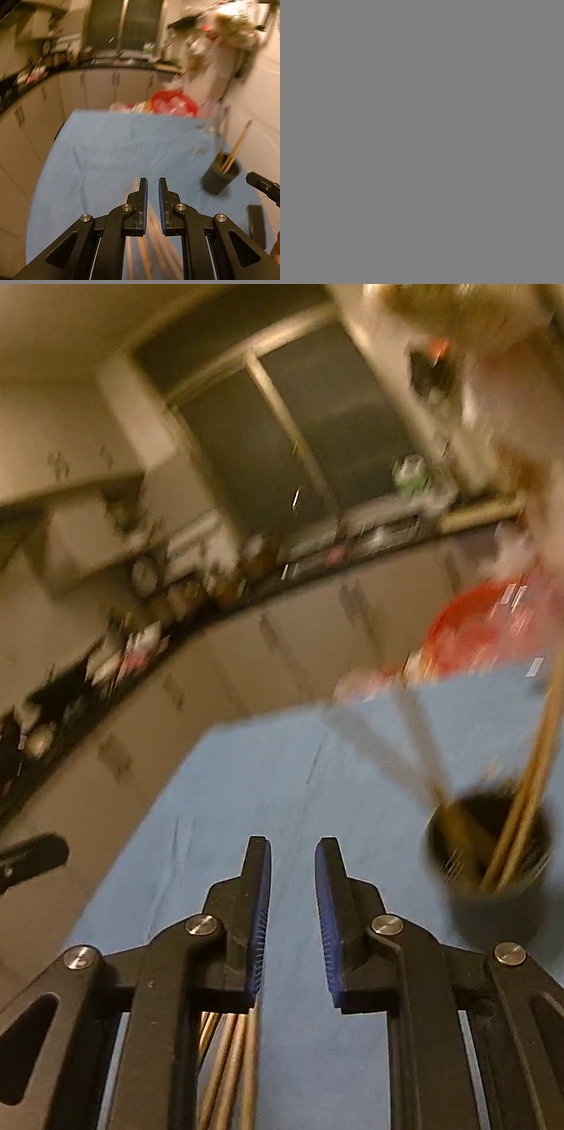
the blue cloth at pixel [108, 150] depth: 40.1 centimeters.
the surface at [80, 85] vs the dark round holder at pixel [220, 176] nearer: The dark round holder at pixel [220, 176].
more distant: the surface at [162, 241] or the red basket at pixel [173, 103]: The red basket at pixel [173, 103].
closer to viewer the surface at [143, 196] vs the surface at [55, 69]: The surface at [143, 196].
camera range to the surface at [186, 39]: 107.4 centimeters.
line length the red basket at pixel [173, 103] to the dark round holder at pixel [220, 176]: 61.0 centimeters.
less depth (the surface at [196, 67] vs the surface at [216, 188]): The surface at [216, 188].
